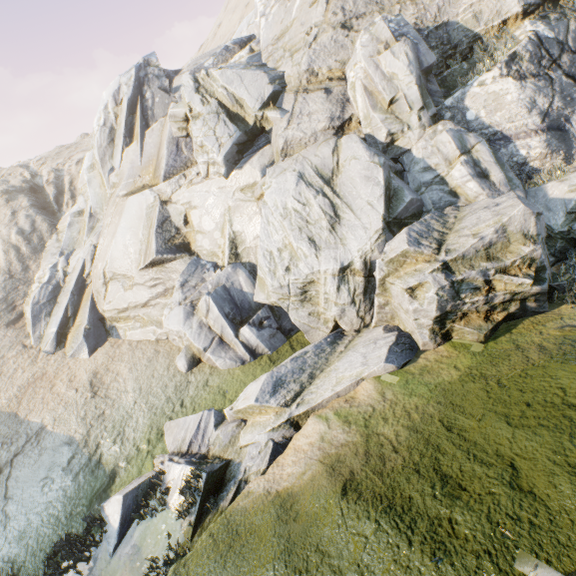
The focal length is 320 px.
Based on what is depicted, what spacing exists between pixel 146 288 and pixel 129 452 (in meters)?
6.99

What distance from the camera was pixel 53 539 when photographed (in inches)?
309

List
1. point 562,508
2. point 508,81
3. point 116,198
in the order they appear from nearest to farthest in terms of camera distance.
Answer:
point 562,508, point 508,81, point 116,198

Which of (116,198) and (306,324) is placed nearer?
(306,324)

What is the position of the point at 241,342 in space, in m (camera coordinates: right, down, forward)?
(-1.57, 1.84, 10.61)

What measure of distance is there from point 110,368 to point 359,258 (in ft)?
35.5

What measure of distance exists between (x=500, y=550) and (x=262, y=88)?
1504 centimetres

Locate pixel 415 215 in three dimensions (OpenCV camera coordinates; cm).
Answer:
(388, -221, 981)

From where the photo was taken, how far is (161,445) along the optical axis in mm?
9026

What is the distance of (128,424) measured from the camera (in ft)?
33.4

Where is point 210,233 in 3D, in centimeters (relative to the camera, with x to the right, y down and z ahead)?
(-326, -228, 1336)

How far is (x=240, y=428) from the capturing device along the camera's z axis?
27.0 feet

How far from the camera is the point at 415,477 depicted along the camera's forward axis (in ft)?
15.8

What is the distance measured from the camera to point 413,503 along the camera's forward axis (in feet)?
14.8

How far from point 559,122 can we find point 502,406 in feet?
27.9

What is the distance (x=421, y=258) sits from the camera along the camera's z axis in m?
7.14

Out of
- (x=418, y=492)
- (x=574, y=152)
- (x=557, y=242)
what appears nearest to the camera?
(x=418, y=492)

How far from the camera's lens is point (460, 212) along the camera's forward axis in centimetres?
817

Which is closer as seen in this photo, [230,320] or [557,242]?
[557,242]

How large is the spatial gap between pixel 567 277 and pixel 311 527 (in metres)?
7.15

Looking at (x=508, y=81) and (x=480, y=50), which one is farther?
(x=480, y=50)

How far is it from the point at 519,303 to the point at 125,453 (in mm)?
11013

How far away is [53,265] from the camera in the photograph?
59.5ft
